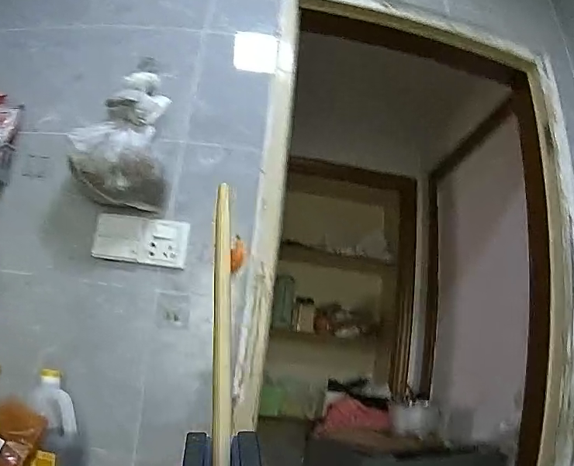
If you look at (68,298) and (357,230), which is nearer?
(68,298)

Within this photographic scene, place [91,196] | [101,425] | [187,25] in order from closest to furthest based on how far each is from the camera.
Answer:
[101,425] → [91,196] → [187,25]

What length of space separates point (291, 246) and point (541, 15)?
4.974 ft

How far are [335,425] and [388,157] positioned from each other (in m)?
1.346

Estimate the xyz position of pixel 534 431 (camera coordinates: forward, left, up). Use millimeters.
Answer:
(945, -604, -427)

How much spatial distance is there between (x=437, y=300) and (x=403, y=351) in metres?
0.282

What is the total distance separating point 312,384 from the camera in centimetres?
210.4

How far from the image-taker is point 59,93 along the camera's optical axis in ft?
2.979

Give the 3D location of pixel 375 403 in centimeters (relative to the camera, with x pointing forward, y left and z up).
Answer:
(191.6, -39.1, -70.8)

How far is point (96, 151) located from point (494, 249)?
1387 mm

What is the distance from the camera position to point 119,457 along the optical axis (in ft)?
2.360

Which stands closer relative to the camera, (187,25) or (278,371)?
(187,25)

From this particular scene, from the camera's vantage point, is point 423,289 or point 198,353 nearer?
point 198,353

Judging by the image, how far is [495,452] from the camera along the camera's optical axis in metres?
1.230

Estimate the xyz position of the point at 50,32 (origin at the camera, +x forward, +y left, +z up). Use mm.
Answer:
(955, 526, 502)

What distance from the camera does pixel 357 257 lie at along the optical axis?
7.538 ft

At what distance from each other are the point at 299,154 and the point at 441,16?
4.089ft

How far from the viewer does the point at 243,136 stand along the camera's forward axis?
0.938m

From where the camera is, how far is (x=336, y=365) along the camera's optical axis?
7.110 ft

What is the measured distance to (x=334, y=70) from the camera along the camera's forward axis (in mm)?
1963

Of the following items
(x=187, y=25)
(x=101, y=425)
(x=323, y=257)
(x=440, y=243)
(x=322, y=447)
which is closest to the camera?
(x=101, y=425)

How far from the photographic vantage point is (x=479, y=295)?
1.681m

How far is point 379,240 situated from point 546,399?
1448mm
